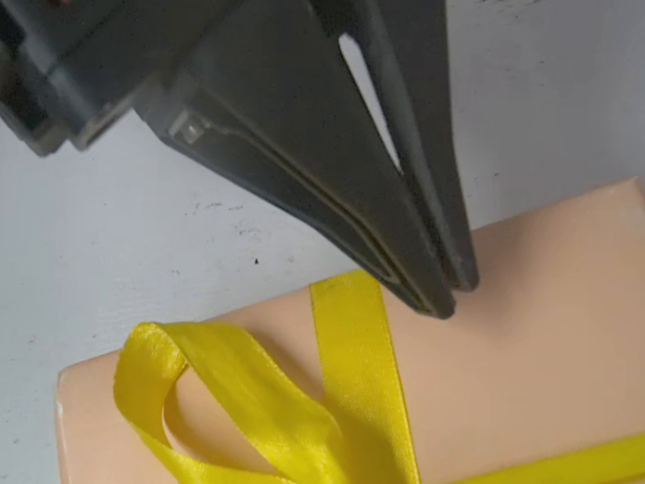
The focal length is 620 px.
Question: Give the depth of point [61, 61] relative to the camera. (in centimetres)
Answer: 8.8 centimetres

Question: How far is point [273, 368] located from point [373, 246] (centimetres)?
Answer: 4.7 centimetres

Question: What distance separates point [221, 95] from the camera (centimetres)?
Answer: 10.7 centimetres

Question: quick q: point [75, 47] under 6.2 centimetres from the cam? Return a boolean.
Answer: false

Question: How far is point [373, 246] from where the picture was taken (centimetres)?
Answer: 14.0 centimetres

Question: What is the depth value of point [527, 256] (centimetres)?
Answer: 17.3 centimetres

